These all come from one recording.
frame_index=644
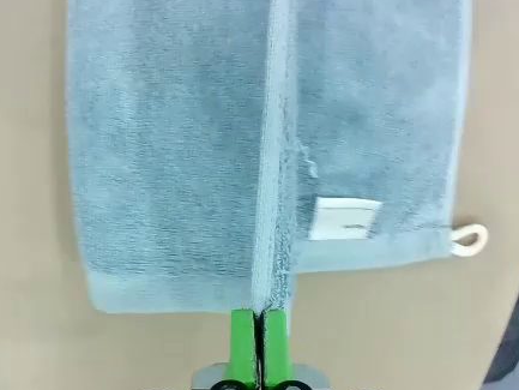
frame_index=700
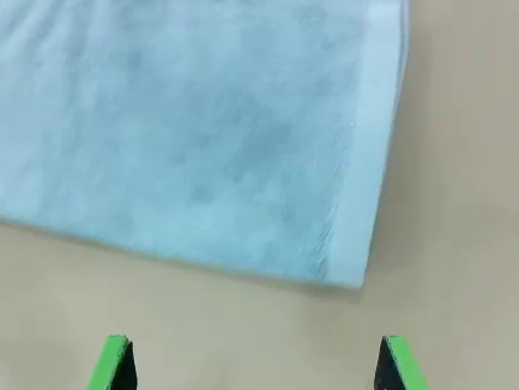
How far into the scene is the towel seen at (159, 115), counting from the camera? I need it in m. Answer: 0.239
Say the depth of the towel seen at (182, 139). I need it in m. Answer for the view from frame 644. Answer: 0.197
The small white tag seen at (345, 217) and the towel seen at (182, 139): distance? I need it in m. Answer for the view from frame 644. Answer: 0.093
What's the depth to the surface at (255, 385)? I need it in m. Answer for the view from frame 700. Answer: 0.251
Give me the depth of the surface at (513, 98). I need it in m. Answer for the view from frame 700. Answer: 0.207
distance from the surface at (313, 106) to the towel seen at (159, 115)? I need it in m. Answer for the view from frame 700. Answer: 0.086
